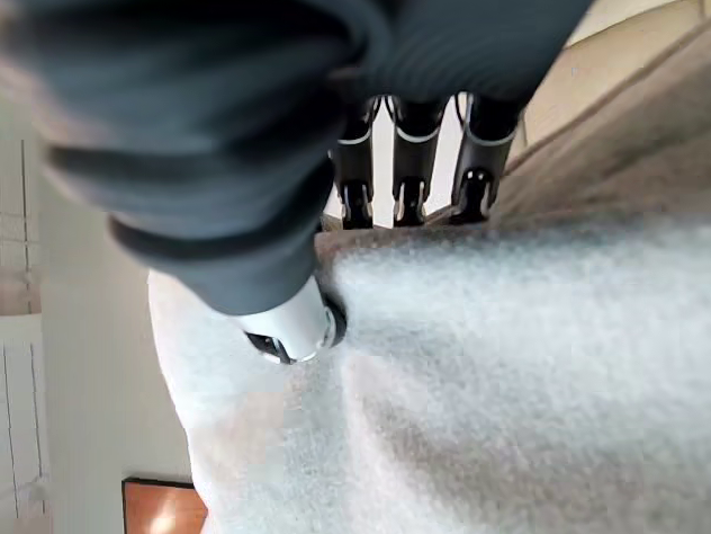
When you look at this photo, can you tell me which of the two, point (266, 432) or point (424, 285), is positioned farther away from the camera that took it?
Point (266, 432)

depth check: point (538, 514) vs point (512, 212), which is farther
Point (512, 212)

I need the actual distance from point (266, 432) to point (512, 212), not the on-screen one.
Approximately 10.8 centimetres

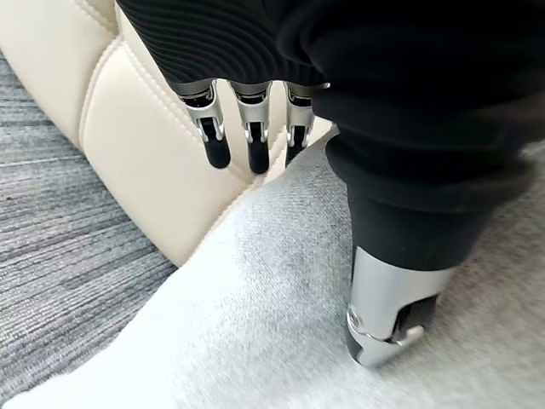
When you look at this photo, can you tell me which of the two, point (271, 389) or point (418, 207), is positioned farther away from the camera that took it?
Point (271, 389)

depth check: point (250, 72) vs point (230, 302), which is farther
Point (230, 302)

I need the actual distance from point (250, 72) to point (418, 207), not the on-screen one.
Approximately 6.2 centimetres

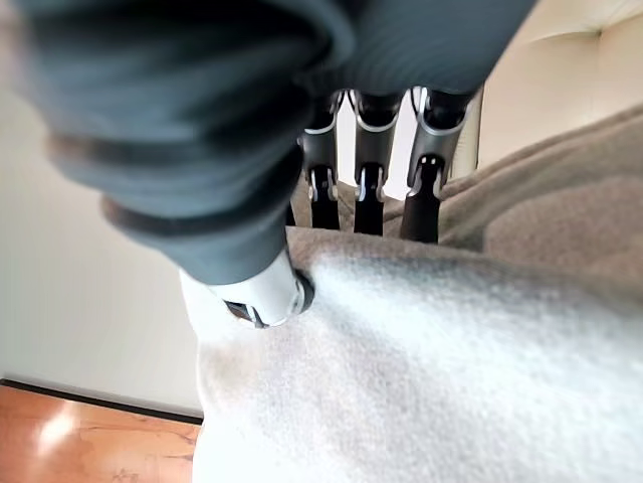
When you look at this photo, can you tell me which of the two, point (525, 466) or point (134, 194), is positioned farther away from the camera that took it?
Point (525, 466)

depth check: point (233, 282) vs point (207, 344), which is farther
Point (207, 344)

I need the actual distance from point (350, 413) to point (134, 194), not the on-screen one.
Approximately 9.5 centimetres

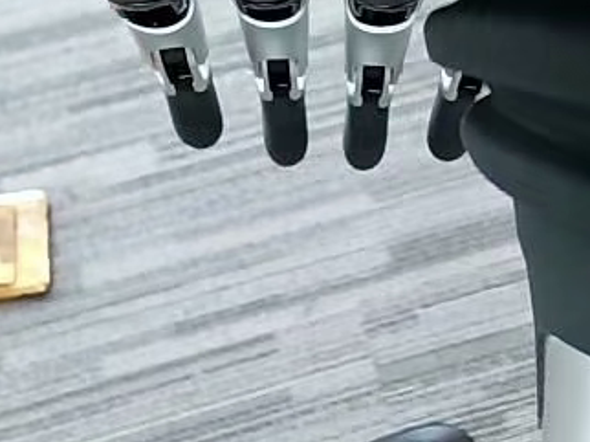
When you look at this photo, can you tell me which of the two, point (196, 109) or point (334, 356), is positioned farther away from the camera that took it?
Point (334, 356)

depth check: point (6, 87) vs point (22, 437), which is farther
Point (6, 87)

I need the actual distance from point (382, 298) to point (26, 259), not the on-screen one.
Approximately 37.6 centimetres

